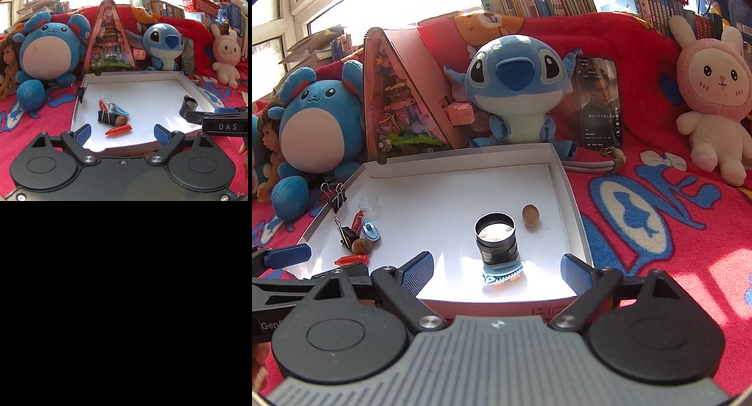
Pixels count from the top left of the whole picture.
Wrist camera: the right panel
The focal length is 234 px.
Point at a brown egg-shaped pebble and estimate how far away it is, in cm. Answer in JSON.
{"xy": [531, 215], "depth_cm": 22.7}
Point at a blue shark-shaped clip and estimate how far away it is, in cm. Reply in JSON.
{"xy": [502, 273], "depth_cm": 18.0}
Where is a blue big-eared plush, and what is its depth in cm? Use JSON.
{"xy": [518, 90], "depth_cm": 26.9}
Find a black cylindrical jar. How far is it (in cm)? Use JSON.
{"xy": [496, 239], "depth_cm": 18.2}
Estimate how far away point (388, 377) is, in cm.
3.4
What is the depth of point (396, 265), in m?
0.206
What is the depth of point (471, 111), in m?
0.331
